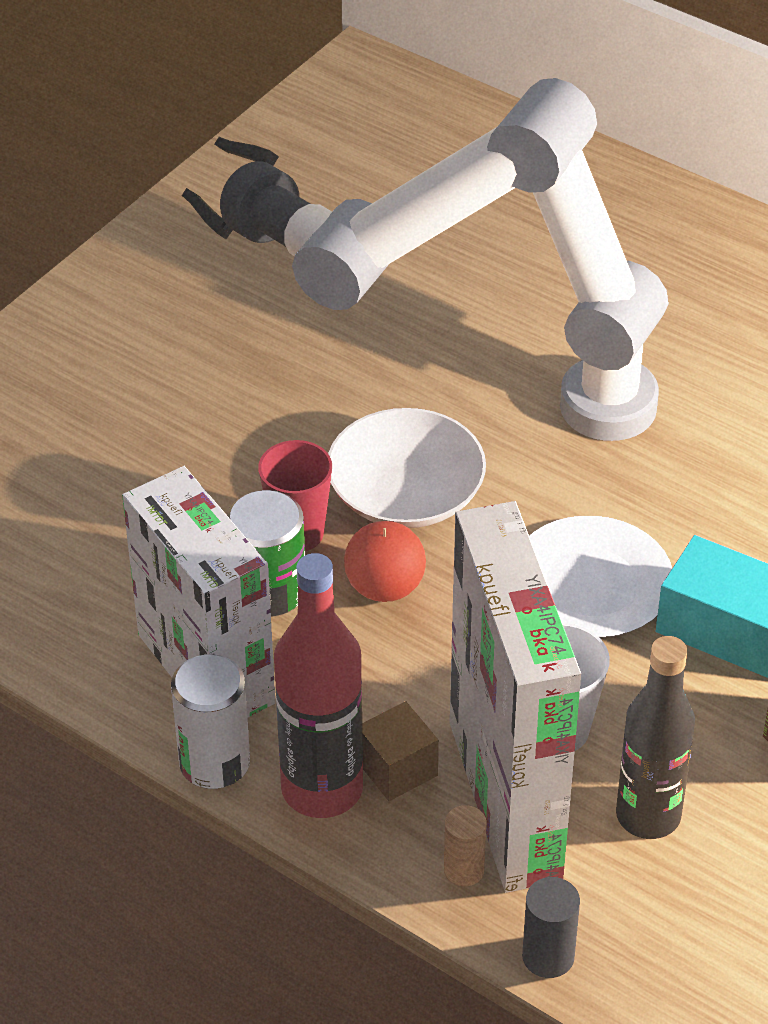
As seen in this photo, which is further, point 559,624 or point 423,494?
point 423,494

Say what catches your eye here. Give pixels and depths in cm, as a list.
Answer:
- bottle [319,700]: 213.0 cm
- box [198,582]: 218.4 cm

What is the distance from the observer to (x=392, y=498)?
2524 millimetres

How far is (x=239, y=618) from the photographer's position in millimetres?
2227

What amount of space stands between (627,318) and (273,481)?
1.278ft

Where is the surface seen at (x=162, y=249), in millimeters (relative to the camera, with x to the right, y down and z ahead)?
(-251, -297, 2796)

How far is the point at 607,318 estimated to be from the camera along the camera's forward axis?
246.9 centimetres

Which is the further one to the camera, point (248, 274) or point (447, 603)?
point (248, 274)

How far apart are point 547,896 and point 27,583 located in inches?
25.99

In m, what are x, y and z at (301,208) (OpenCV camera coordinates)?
(-0.084, -0.309, 2.515)

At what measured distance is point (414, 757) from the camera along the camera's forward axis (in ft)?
7.359

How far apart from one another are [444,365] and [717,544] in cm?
42.1

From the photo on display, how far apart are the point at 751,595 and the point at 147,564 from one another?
0.572m

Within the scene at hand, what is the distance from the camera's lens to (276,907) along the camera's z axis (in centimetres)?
321.0

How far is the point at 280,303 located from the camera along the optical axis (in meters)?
2.733

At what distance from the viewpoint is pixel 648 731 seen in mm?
2134

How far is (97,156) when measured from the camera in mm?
4271

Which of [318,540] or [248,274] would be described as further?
[248,274]
